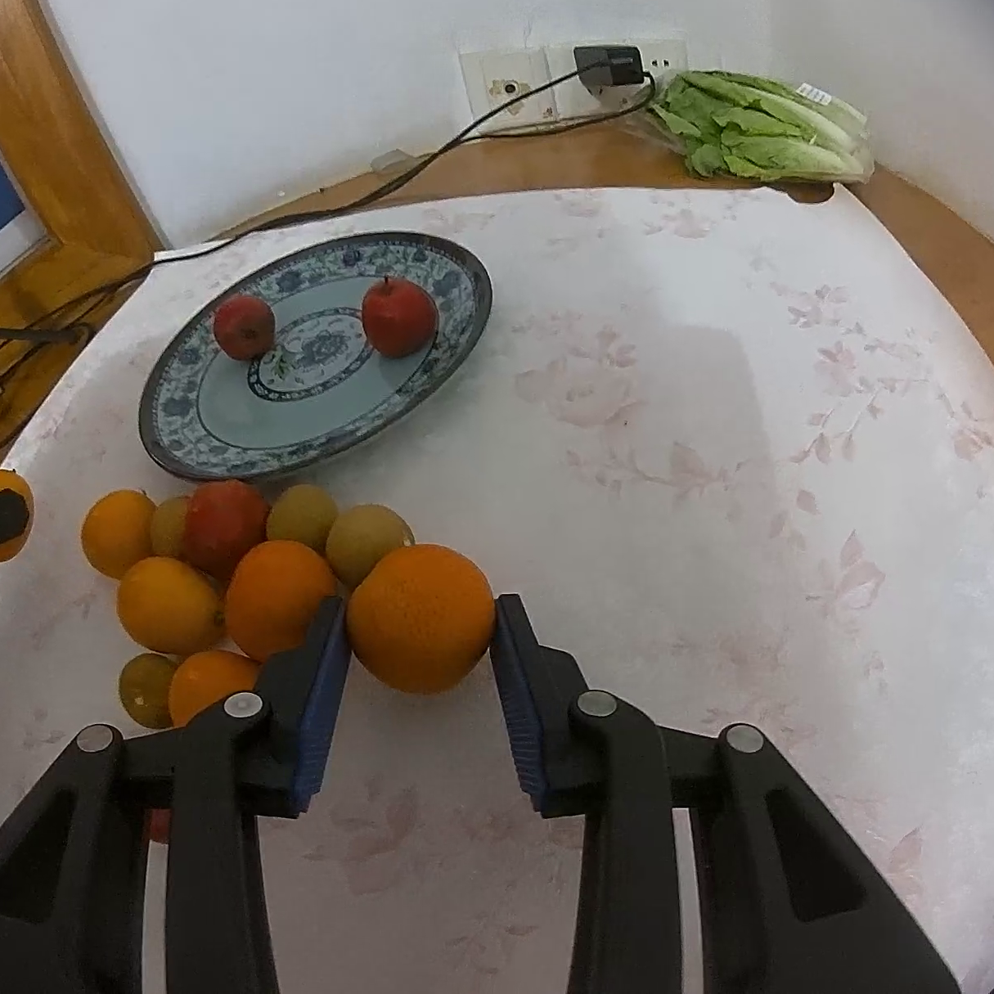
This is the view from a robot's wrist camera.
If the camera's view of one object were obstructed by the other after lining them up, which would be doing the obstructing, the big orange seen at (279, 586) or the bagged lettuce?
the big orange
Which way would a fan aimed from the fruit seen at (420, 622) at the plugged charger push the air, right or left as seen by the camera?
right
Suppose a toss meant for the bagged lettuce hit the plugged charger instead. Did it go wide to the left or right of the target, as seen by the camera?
left
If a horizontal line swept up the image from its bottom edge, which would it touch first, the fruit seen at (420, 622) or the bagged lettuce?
the fruit
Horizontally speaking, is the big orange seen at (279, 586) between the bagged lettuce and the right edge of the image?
no
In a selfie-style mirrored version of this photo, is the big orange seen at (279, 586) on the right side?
yes
